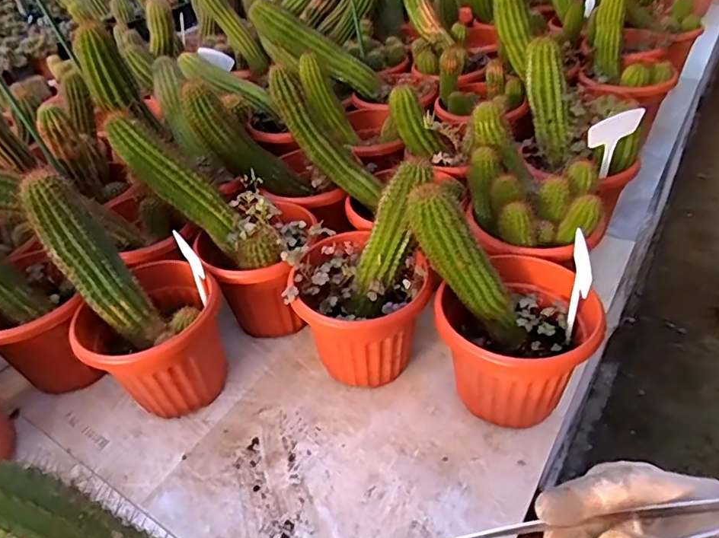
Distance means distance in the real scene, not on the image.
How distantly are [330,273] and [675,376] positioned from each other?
3.362ft

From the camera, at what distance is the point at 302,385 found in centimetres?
76.0

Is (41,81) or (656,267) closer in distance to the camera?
(41,81)

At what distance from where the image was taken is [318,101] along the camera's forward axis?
3.251 ft

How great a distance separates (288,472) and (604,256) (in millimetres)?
664

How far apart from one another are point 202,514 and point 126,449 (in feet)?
0.530

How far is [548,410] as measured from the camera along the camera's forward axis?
646 mm

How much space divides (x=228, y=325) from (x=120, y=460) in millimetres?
247

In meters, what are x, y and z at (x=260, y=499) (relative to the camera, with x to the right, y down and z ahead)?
(-0.120, 0.282, 0.633)

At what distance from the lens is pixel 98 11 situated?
2.233 metres

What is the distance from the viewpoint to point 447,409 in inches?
27.54

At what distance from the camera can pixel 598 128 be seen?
0.714 metres

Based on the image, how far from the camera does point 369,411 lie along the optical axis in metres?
0.710

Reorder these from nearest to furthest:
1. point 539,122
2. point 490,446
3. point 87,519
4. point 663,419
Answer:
1. point 87,519
2. point 490,446
3. point 539,122
4. point 663,419

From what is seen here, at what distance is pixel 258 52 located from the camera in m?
1.267

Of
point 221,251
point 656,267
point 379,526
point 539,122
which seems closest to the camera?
point 379,526

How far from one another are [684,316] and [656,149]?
506mm

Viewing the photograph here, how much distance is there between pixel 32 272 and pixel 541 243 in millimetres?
735

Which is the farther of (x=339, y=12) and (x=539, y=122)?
(x=339, y=12)

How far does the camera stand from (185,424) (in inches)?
28.64

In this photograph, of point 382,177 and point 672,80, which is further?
point 672,80

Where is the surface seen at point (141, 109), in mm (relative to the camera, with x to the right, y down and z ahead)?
(-369, -271, 878)

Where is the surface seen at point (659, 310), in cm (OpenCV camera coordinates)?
(82.1, 11.5, 142.2)
